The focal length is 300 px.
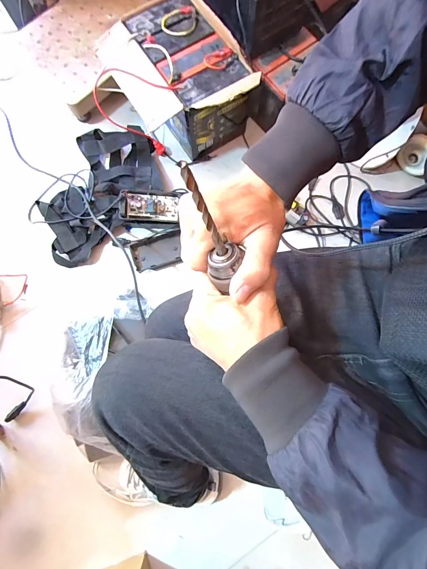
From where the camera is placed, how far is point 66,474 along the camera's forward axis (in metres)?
0.731

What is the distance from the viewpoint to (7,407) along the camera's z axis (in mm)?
770

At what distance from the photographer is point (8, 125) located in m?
0.906

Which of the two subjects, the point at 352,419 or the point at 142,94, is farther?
the point at 142,94

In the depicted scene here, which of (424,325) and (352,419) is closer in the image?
(352,419)

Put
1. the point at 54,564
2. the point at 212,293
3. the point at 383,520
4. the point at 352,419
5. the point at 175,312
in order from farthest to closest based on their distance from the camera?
the point at 54,564 > the point at 175,312 > the point at 212,293 > the point at 352,419 > the point at 383,520

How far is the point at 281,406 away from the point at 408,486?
3.71 inches

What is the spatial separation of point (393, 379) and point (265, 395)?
14.5cm

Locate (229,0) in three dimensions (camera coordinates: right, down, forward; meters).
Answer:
(0.037, -0.660, 0.697)

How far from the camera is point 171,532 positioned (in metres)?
0.710

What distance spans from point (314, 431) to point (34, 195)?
96.3 cm

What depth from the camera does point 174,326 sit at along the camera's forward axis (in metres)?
0.454

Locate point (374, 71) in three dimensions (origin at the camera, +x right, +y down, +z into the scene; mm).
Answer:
(134, -176, 249)

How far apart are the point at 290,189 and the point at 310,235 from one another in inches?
23.07

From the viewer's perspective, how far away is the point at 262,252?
0.257m

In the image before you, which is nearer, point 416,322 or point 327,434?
point 327,434

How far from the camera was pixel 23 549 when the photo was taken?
69.5 cm

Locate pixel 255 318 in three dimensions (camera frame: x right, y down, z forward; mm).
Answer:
(37, 30, 263)

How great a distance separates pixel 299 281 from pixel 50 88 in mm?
912

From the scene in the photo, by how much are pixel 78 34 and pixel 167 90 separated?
0.398 meters

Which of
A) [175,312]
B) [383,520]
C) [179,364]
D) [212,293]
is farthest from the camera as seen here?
[175,312]

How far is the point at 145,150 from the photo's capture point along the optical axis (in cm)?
85.8

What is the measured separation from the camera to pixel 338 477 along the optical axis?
0.206 metres
